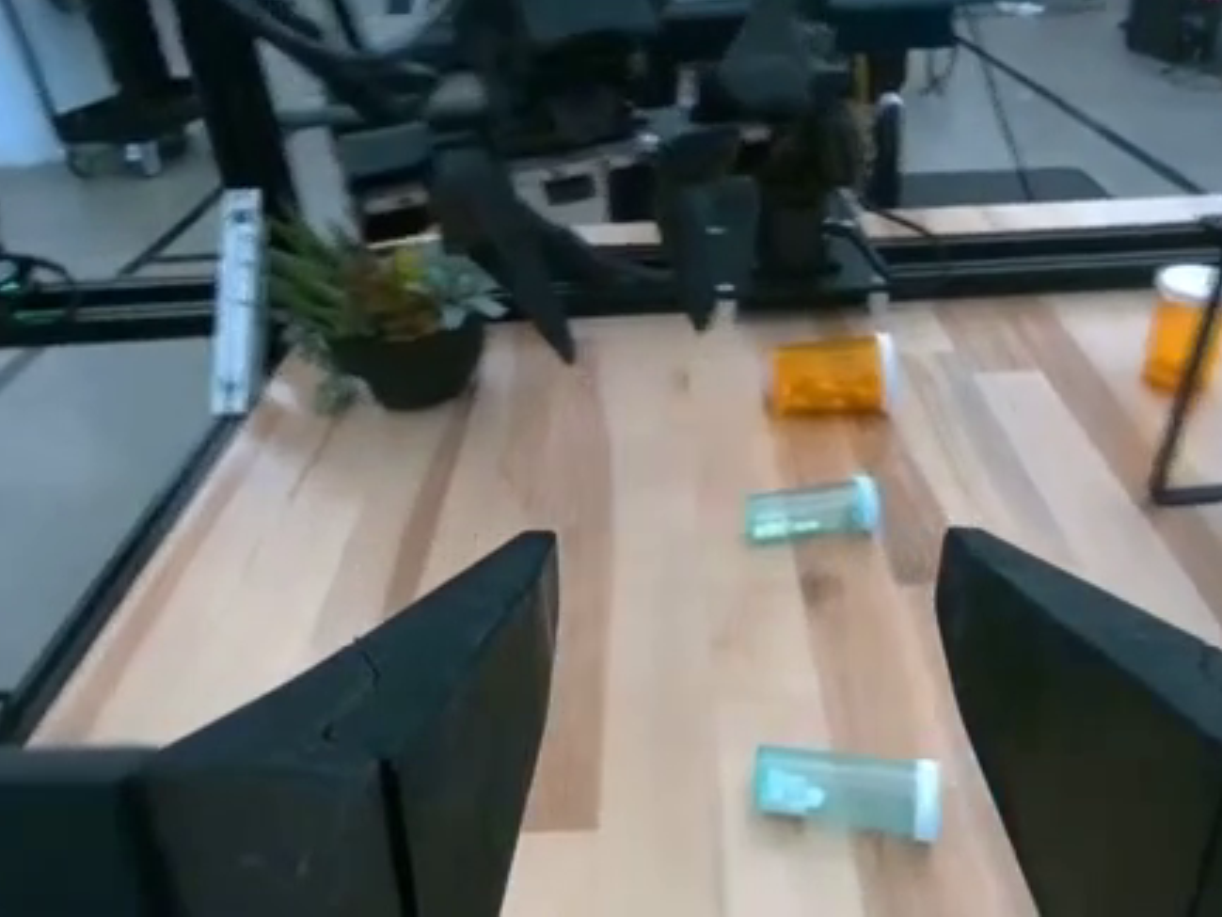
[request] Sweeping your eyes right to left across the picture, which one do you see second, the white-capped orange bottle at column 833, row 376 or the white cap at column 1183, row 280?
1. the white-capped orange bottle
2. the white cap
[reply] 1
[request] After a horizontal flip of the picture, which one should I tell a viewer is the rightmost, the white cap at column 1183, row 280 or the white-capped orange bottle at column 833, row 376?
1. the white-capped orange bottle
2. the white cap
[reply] 1
